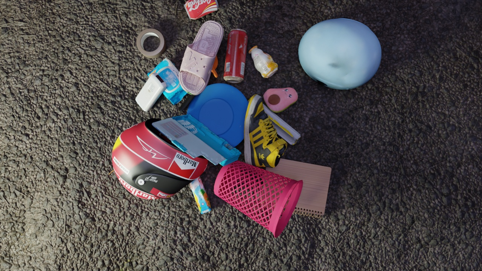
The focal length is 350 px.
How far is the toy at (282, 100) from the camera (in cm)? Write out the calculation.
Edges: (263, 98), (297, 98)
Real span ≈ 11.3 cm
Apparent span = 297 - 263 = 34 px
Depth = focal length × real span / apparent span = 350 × 11.3 / 34 = 116.3 cm
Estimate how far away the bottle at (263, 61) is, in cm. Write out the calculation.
Edges: (251, 48), (273, 74)
Real span ≈ 11.3 cm
Apparent span = √((273 - 251)² + (74 - 48)²) = 34 px
Depth = focal length × real span / apparent span = 350 × 11.3 / 34 = 116.3 cm
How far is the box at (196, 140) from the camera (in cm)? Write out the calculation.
Edges: (165, 119), (228, 164)
Real span ≈ 23.0 cm
Apparent span = √((228 - 165)² + (164 - 119)²) = 77 px
Depth = focal length × real span / apparent span = 350 × 23.0 / 77 = 104.5 cm
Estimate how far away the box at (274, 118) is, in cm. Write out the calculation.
Edges: (247, 107), (300, 135)
Real span ≈ 19.6 cm
Apparent span = √((300 - 247)² + (135 - 107)²) = 60 px
Depth = focal length × real span / apparent span = 350 × 19.6 / 60 = 114.3 cm
